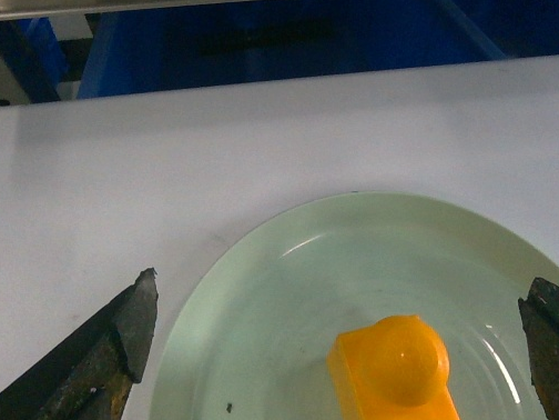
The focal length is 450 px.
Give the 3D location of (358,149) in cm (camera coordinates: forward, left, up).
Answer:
(25.2, -4.5, 3.4)

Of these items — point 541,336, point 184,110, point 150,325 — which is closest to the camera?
point 541,336

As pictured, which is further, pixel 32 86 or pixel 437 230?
pixel 32 86

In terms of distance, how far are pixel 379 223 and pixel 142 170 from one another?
0.127 meters

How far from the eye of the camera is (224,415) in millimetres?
175

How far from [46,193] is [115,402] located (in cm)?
17.9

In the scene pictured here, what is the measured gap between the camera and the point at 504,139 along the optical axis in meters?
0.259

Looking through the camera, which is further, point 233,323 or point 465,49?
point 465,49

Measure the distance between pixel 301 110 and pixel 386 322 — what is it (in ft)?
0.526

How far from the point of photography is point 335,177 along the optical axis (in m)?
0.241

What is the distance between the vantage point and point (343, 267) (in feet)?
0.677

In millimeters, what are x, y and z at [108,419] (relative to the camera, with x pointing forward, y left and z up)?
(85, 31, -39)

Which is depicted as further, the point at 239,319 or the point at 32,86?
the point at 32,86

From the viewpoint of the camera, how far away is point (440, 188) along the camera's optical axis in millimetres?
239

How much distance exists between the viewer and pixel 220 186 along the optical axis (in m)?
0.237

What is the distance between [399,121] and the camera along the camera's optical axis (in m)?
0.265

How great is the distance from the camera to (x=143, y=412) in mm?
178

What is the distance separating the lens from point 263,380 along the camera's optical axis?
7.13 inches

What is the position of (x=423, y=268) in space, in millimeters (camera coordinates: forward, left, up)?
(207, -66, -27)

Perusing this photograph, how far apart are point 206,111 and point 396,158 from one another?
0.113 metres

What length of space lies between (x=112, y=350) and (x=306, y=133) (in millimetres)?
193

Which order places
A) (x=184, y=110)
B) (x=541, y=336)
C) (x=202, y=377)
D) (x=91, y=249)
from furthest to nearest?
1. (x=184, y=110)
2. (x=91, y=249)
3. (x=202, y=377)
4. (x=541, y=336)
